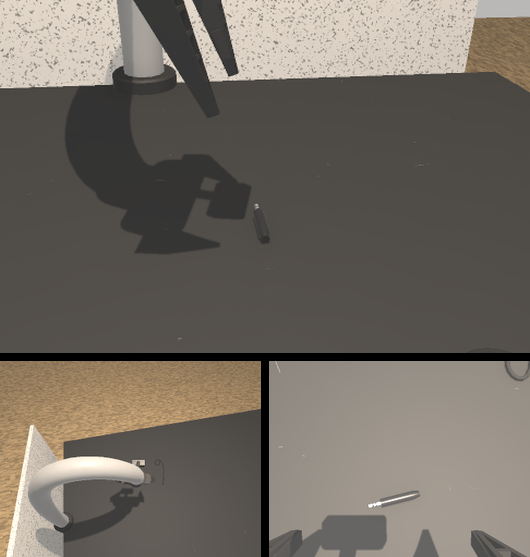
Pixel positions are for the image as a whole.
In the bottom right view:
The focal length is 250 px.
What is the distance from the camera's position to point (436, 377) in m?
0.299

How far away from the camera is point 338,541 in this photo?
0.251 meters

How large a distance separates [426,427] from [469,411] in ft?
0.177

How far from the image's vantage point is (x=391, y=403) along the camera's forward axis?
0.952ft

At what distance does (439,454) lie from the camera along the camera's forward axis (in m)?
0.276

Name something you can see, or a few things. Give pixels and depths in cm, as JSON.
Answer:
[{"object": "plug", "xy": [397, 498], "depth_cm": 25.3}]

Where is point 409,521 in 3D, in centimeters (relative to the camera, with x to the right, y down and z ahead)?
(1.1, 6.7, 25.7)

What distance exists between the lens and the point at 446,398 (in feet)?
0.960

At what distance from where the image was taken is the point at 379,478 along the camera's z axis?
26.8cm

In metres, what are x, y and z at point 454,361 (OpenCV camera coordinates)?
(0.066, -0.118, 0.305)

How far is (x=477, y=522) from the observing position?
0.846 feet

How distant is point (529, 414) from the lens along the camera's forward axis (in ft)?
0.947

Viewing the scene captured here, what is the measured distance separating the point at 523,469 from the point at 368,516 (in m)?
0.176
